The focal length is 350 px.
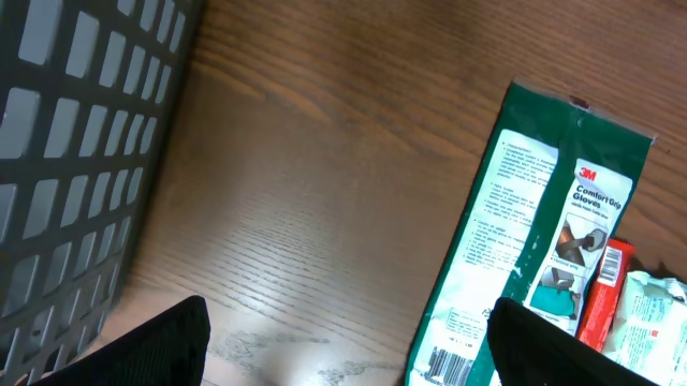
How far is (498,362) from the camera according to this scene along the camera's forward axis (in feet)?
0.29

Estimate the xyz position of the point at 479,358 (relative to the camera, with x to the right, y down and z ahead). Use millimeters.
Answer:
(115, 143, 300)

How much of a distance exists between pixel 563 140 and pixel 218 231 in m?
0.30

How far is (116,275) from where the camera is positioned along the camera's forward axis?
0.26 meters

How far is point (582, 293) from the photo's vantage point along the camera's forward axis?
0.30 meters

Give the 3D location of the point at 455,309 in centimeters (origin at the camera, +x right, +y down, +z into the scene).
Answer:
(9.4, 10.0, 30.0)

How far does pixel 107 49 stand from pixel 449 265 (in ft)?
0.91

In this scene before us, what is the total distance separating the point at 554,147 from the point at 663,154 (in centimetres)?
10.7

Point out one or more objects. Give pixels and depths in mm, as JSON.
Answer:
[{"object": "green glove pack", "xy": [537, 247], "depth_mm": 292}]

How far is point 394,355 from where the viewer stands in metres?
0.31

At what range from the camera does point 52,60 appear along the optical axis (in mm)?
131

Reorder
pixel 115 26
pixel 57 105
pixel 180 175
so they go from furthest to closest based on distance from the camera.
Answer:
pixel 180 175
pixel 115 26
pixel 57 105

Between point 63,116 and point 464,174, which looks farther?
point 464,174

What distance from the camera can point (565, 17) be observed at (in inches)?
11.48

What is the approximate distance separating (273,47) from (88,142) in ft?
0.53

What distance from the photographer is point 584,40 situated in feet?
0.96

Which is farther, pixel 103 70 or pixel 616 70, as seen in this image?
pixel 616 70

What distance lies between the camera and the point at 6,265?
0.464ft
